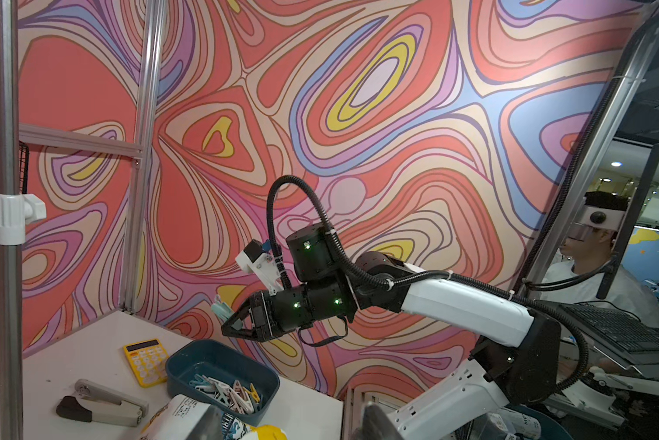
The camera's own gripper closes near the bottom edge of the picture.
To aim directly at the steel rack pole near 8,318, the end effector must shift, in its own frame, down.
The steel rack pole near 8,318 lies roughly 16.3in from the fingertips.
